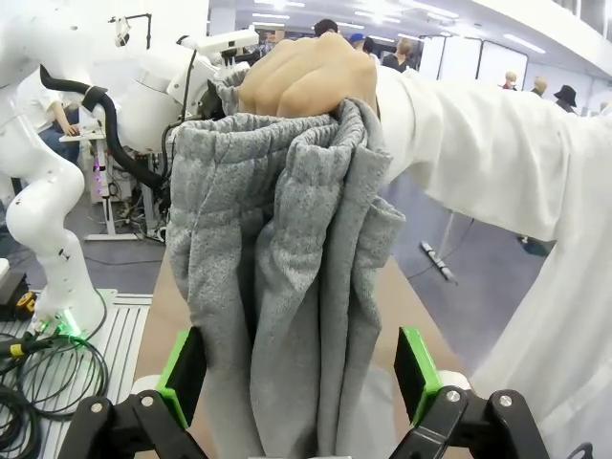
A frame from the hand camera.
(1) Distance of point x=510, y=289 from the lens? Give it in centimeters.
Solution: around 231.1 centimeters
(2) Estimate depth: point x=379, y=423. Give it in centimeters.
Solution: around 47.2 centimeters
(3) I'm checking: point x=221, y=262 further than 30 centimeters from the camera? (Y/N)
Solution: N
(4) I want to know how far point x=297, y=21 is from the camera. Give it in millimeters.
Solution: around 5119 millimeters
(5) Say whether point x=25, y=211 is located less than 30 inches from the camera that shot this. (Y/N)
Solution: Y
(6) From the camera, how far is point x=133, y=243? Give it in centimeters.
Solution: around 251.4 centimeters
